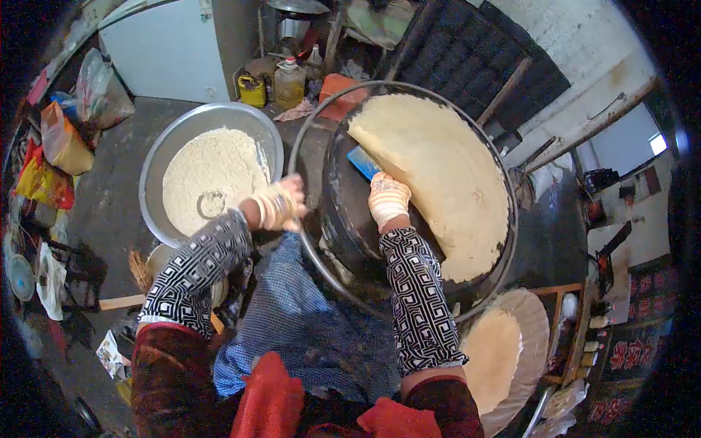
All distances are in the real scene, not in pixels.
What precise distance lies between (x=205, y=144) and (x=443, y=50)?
1.215 meters

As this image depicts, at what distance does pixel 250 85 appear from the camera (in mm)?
979

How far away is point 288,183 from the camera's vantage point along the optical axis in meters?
0.485

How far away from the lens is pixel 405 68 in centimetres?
97.7

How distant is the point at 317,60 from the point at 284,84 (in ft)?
0.725

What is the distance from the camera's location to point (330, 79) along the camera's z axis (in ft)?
3.615

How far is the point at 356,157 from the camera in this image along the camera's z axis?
492 mm

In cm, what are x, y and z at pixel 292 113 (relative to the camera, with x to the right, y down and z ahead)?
(-28.3, -57.2, 112.7)

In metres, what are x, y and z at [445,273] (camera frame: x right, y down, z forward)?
(0.232, 0.127, 0.461)

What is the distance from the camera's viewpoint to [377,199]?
1.401 feet

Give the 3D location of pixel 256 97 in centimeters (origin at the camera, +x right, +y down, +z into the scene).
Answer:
(-48.1, -65.9, 104.1)

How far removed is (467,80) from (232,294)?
1.489m

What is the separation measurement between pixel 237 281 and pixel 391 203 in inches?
25.09

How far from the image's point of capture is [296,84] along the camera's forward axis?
1.063 m

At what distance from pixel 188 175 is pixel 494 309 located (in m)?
1.302

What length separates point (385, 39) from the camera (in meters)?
0.898

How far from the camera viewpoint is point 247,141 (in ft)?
2.584

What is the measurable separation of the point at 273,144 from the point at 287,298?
1.569ft
